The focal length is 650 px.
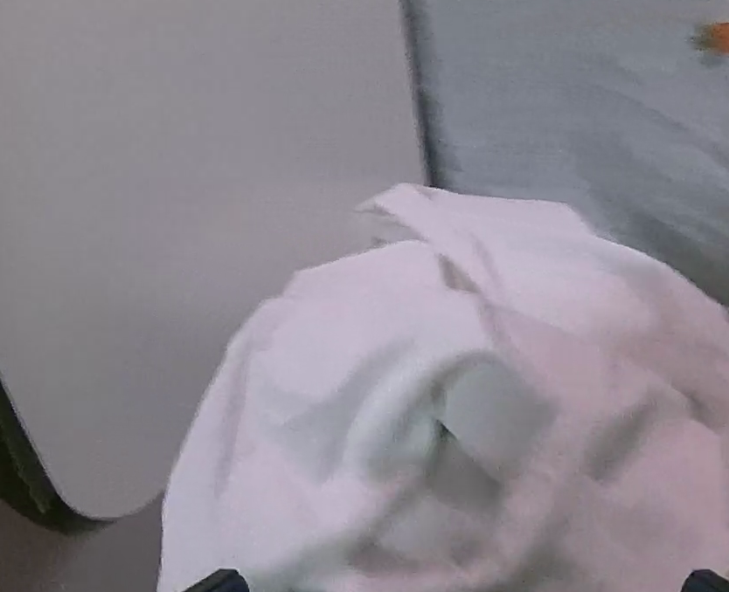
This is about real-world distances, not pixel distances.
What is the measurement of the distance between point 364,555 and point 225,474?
3.43 inches

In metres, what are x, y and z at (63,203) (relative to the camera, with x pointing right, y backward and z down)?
(-0.207, -0.416, -0.069)

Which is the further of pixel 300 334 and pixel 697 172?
pixel 697 172

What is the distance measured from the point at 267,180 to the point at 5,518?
31.6cm

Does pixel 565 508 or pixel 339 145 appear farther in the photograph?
pixel 339 145

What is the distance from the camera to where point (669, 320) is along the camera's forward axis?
0.45 m

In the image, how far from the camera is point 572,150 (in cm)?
53.0

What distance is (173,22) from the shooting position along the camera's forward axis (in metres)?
0.44

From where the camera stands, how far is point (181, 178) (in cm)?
46.0

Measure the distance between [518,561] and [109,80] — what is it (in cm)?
40.9

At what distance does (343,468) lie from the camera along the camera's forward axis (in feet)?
1.14

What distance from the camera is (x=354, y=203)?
0.51 m

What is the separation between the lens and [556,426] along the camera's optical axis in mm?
350

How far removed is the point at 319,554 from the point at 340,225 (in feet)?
0.86

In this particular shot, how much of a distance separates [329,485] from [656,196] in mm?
352

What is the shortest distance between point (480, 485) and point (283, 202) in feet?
0.84

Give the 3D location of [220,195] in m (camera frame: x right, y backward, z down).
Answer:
(-0.105, -0.469, -0.075)

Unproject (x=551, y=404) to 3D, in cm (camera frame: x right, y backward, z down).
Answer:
(10.4, -35.3, 6.0)

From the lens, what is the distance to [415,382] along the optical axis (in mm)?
345

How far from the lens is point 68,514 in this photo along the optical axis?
42.7 centimetres
